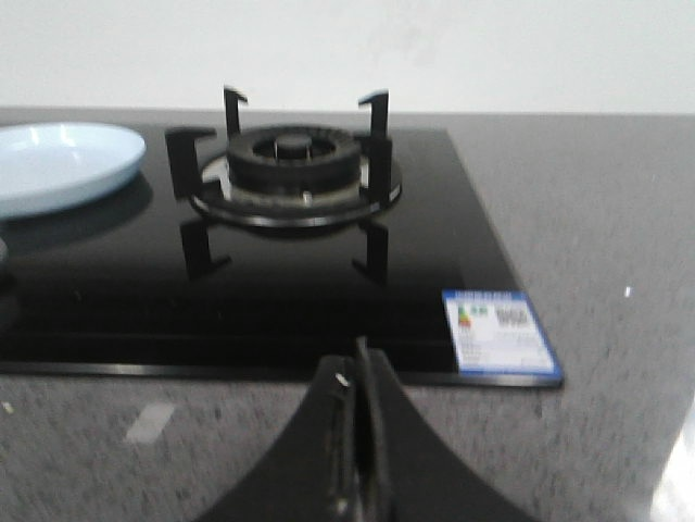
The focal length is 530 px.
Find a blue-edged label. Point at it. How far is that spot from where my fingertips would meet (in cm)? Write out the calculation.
Where the fingertips would meet: pixel (357, 395), depth ≈ 11.7 cm
Blue-edged label: pixel (500, 333), depth ≈ 26.7 cm
Ahead = object depth − fingertip depth = 26.7 − 11.7 = 15.0 cm
Right of the fingertips ≈ 7.5 cm
Down from the fingertips ≈ 1.0 cm
Straight-line distance = √(ahead² + right² + down²) = √(15.0² + 7.5² + 1.0²) = 16.8 cm
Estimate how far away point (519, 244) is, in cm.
36.9
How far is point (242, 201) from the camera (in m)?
0.39
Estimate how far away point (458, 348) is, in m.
0.26
